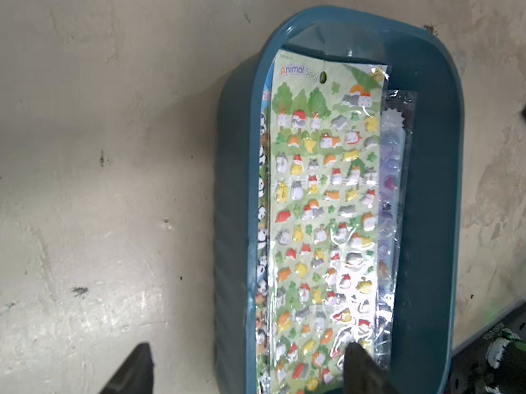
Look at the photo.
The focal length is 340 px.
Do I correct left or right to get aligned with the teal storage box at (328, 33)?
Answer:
Right.
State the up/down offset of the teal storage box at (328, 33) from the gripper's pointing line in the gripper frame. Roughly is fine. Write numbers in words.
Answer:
Up by seven centimetres.
